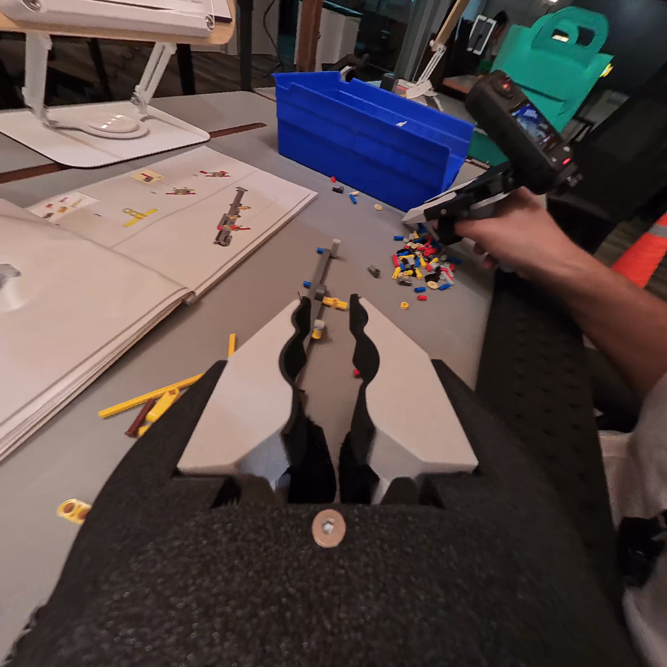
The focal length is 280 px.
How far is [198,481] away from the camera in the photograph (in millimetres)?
60

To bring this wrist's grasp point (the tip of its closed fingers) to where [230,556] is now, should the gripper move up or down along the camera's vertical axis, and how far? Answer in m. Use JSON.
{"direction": "down", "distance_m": 0.051}

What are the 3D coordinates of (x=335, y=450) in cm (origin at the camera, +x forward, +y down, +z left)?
(18.9, 7.9, -0.1)

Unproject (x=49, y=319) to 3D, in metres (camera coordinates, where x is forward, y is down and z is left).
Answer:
(0.193, -0.010, 0.196)

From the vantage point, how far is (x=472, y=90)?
258mm

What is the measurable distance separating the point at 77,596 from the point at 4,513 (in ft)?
0.508

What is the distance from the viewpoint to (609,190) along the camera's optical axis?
0.891 m

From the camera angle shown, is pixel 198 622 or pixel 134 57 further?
pixel 134 57

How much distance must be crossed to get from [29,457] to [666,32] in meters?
7.229

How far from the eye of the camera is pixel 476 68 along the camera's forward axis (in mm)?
3451

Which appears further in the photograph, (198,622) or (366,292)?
(366,292)

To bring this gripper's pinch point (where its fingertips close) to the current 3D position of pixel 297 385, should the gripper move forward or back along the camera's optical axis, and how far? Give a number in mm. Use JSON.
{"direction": "forward", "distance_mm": 61}

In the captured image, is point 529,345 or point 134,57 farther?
point 134,57

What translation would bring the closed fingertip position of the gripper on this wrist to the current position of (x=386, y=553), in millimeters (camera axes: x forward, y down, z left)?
(-106, 51, -9)

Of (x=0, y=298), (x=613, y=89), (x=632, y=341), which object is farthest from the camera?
(x=613, y=89)

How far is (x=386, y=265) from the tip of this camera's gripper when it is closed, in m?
0.212

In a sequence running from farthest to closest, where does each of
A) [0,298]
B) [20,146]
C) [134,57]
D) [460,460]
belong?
[134,57] → [20,146] → [0,298] → [460,460]

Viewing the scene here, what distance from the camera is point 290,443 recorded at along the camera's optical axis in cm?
7.0

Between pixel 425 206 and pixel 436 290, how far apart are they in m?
0.117

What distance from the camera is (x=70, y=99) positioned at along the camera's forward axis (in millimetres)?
1703

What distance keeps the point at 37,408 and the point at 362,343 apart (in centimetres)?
19.2

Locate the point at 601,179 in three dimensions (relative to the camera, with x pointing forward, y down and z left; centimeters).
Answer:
(93.4, -51.4, -89.3)

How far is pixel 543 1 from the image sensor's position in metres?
3.923

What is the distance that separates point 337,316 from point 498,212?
22.2 centimetres

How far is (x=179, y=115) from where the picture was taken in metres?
0.494

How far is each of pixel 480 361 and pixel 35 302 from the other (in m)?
0.360

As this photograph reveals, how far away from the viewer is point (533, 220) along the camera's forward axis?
0.976ft
